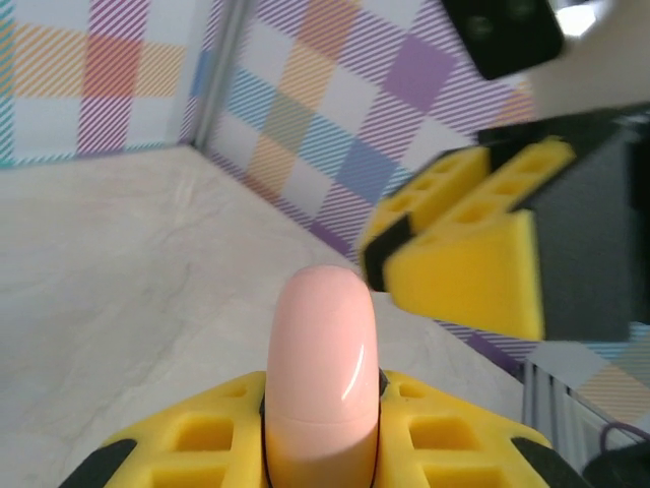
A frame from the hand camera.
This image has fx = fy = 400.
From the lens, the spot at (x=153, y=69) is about 641 mm away.
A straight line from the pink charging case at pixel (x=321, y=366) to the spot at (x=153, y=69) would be 706 mm long.
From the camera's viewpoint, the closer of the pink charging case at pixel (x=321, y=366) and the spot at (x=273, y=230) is the pink charging case at pixel (x=321, y=366).
